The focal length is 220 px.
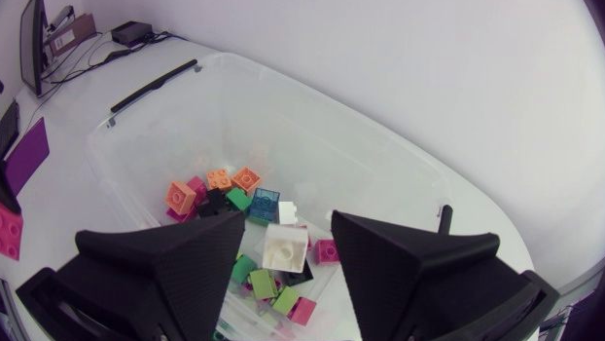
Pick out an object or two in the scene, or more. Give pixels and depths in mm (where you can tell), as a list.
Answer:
- white brick (283, 245)
- container (163, 140): 208 mm

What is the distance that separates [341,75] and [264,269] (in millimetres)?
419

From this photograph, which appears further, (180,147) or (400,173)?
(180,147)

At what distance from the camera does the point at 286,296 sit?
0.711 ft

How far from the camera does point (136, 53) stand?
52.0 centimetres

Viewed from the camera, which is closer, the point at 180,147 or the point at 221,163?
the point at 180,147

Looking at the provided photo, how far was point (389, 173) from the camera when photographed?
0.197 metres

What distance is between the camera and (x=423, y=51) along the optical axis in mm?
329

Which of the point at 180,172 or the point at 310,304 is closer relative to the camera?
the point at 310,304

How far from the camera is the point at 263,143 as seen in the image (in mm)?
266

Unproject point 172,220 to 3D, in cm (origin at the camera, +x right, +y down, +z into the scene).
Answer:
(-17.5, 7.1, 25.9)

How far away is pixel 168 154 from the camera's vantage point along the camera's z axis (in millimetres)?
224

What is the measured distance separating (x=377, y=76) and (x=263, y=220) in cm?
36.3

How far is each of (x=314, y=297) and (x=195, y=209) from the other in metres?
0.192

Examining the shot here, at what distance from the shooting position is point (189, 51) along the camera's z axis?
54.6cm

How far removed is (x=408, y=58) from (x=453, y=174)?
281 mm

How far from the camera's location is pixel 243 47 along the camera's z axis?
524 millimetres

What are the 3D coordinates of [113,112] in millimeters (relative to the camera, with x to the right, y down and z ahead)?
(-167, -49, 138)
